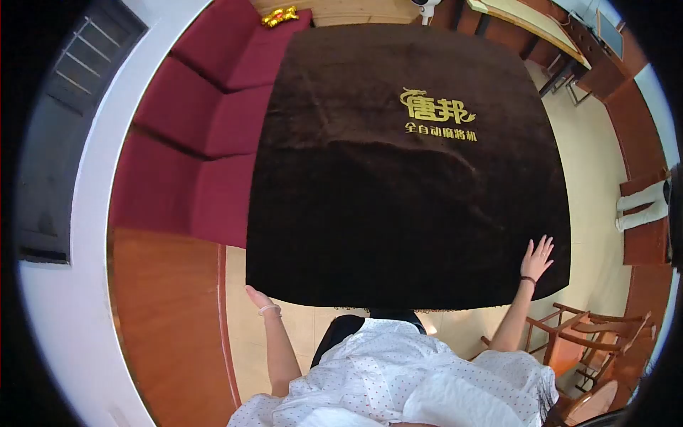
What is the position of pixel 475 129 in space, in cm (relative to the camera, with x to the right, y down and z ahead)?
(35.1, -25.5, 51.6)

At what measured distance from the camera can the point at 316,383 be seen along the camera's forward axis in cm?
21.4

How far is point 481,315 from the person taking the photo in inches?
45.87

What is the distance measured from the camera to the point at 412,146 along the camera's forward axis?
0.520 m

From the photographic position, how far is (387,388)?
19.3 cm

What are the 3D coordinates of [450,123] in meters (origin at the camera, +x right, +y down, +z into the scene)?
(0.277, -0.270, 0.532)

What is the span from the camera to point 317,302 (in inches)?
20.93

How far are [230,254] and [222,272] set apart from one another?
0.480 ft

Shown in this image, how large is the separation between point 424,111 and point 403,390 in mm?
624

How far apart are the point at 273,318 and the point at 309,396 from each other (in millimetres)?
304

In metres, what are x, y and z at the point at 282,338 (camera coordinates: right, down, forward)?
(-0.159, 0.270, 0.421)

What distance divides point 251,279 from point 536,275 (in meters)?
0.761

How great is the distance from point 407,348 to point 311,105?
63.1cm

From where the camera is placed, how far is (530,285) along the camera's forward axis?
39.2 cm

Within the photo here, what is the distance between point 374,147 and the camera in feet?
1.733

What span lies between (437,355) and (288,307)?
1349mm

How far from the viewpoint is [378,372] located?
215mm

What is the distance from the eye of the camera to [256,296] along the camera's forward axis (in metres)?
0.501

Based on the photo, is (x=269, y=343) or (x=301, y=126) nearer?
(x=269, y=343)
